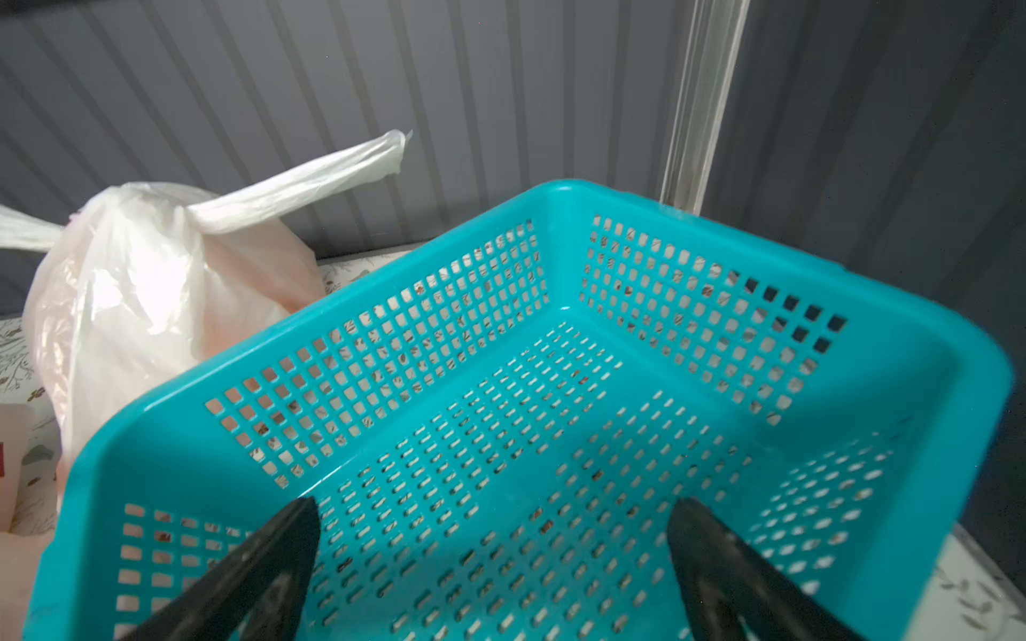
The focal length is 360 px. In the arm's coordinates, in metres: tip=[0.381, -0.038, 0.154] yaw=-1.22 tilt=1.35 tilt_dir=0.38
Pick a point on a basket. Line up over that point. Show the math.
Basket: at (389, 343)
Where the gripper would land: below the image
Error right in the image ≈ -0.085 m
Error up in the image ≈ 0.140 m
Image right, in the arm's axes = (cos(yaw), sin(yaw)) = (cos(-1.22), sin(-1.22)) = (0.344, -0.939)
Image up, in the arm's axes = (-sin(yaw), cos(yaw)) = (0.939, 0.344)
Move = error right × image right + error up × image up = -0.085 × (0.344, -0.939) + 0.140 × (0.939, 0.344) = (0.102, 0.128) m
Goal = tip + move = (0.381, -0.038) + (0.102, 0.128) = (0.483, 0.090) m
Length of the move = √(0.102² + 0.128²) = 0.164 m
Lined up before moving (within 0.02 m)? 0.164 ≥ 0.02, so no
